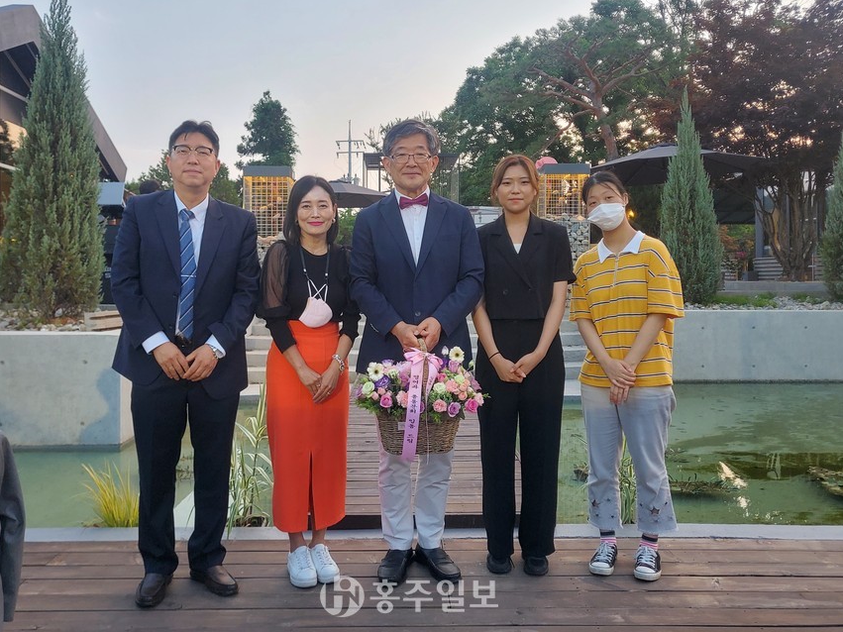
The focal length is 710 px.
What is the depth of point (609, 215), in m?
2.722
